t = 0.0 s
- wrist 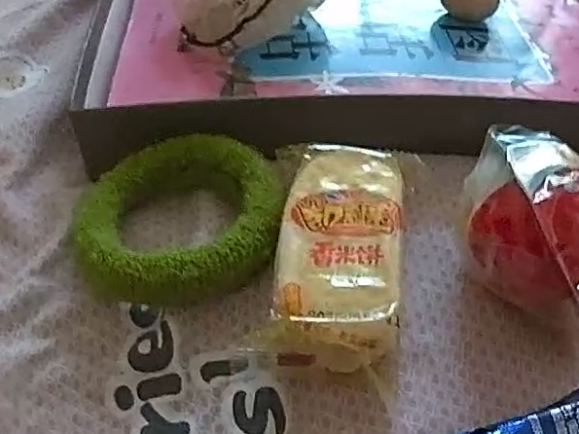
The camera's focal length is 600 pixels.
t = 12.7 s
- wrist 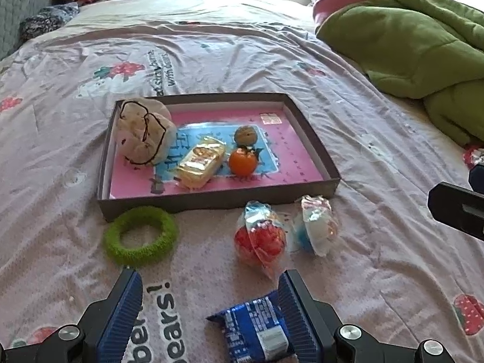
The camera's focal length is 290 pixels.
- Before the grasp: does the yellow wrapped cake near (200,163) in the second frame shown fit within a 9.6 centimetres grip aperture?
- yes
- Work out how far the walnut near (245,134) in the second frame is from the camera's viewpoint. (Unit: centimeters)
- 39.7 centimetres.
